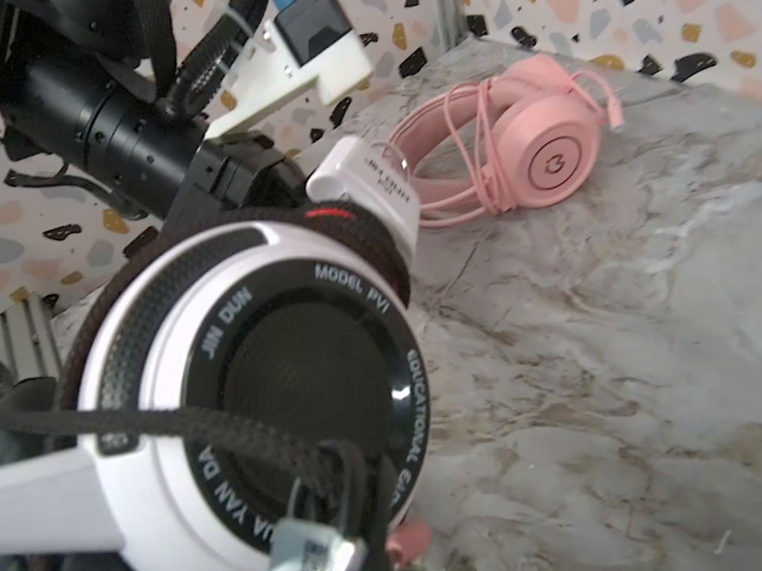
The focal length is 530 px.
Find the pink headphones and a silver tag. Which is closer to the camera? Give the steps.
Pink headphones: pixel (530, 159), depth ≈ 47.5 cm
Silver tag: pixel (314, 557), depth ≈ 8.0 cm
Depths: 8.0 < 47.5
Answer: silver tag
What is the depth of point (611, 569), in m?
0.309
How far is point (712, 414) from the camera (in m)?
0.350
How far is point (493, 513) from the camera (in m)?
0.348
